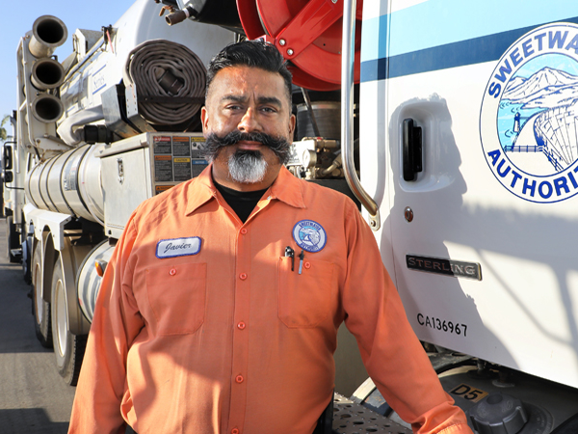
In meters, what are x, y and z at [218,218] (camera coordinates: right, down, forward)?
(-0.22, 0.00, 1.70)

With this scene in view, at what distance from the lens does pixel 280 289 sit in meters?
1.59

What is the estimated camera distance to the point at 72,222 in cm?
526

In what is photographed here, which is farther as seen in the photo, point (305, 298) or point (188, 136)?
point (188, 136)

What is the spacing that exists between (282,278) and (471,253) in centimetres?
54

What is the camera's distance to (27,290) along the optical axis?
30.5ft

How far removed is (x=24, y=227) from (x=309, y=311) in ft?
33.8

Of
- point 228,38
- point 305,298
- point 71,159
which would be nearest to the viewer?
point 305,298

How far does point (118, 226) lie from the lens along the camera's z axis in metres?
3.68

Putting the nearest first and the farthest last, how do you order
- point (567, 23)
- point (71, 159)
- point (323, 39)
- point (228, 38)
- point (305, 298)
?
point (567, 23)
point (305, 298)
point (323, 39)
point (228, 38)
point (71, 159)

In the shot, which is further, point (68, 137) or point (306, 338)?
point (68, 137)

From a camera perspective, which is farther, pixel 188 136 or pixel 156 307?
pixel 188 136

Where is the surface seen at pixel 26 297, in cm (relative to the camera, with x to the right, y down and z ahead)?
(-408, 125, 872)

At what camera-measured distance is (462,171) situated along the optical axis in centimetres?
153

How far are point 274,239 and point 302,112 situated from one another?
1.28m

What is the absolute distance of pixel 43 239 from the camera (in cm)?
597

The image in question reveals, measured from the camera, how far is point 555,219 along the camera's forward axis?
4.30ft

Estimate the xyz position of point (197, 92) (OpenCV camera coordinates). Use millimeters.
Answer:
(-557, -765, 3391)

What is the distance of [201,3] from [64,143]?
201 inches

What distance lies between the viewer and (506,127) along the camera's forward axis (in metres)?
1.41

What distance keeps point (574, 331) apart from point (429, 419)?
1.38 feet

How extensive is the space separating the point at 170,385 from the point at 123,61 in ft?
10.6

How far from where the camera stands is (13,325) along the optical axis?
6.92 metres
